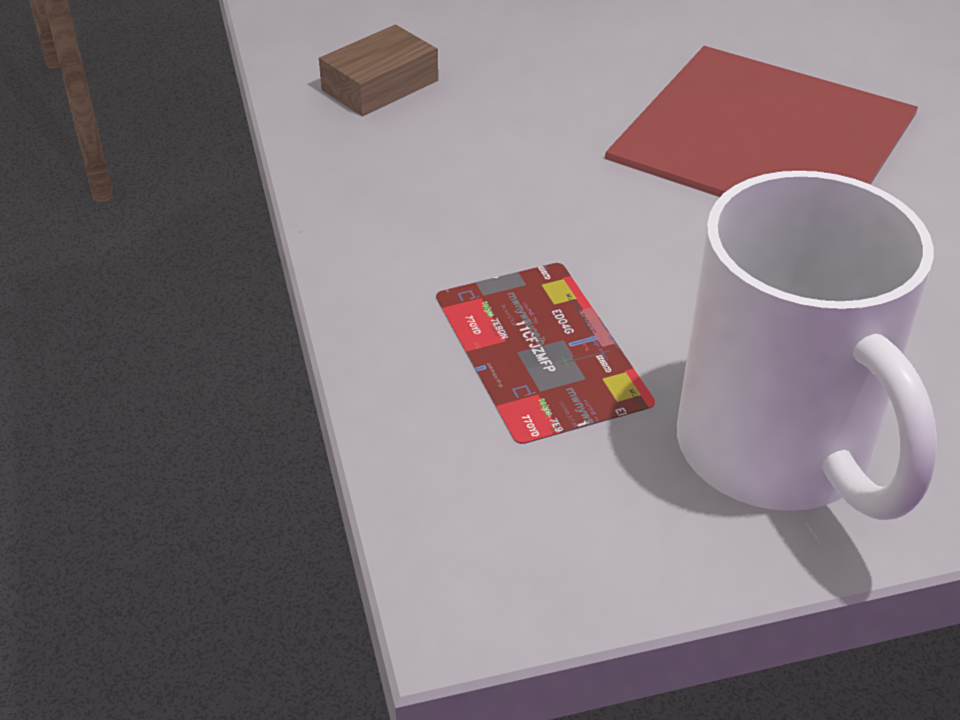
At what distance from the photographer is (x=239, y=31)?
652 millimetres

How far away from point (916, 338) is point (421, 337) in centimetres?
18.5

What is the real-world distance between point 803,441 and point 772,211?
0.075 meters

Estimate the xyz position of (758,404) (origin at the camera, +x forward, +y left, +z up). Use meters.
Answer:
(0.398, -0.085, -0.014)

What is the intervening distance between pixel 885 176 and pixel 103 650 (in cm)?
95.6

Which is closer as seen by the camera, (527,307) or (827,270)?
(827,270)

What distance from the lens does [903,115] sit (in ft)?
1.937

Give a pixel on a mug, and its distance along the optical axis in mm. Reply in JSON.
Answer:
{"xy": [806, 360], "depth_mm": 380}

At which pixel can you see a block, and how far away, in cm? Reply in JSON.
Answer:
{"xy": [378, 69], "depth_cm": 59.3}

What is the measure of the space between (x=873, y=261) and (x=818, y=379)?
2.24 inches

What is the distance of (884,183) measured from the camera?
0.559 meters

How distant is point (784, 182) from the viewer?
1.355 ft

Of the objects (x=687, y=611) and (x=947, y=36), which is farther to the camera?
(x=947, y=36)

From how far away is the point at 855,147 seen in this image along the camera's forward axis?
1.876ft

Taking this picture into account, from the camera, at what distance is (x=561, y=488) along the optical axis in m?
0.433

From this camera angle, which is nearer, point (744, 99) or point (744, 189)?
point (744, 189)

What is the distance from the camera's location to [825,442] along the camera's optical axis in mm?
404

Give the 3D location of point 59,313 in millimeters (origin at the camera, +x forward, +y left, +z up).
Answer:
(1623, 525, 58)

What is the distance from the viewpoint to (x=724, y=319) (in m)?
0.390
